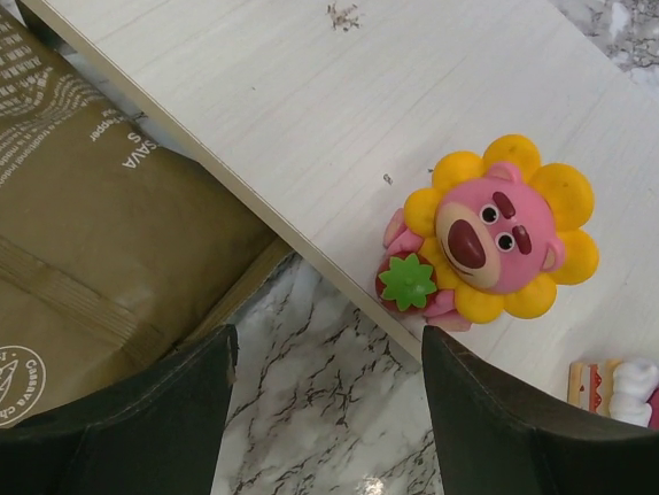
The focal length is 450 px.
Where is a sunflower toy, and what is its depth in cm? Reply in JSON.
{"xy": [483, 244], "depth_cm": 12.8}
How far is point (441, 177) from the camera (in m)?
0.14
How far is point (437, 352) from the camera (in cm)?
12.7
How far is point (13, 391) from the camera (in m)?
0.14
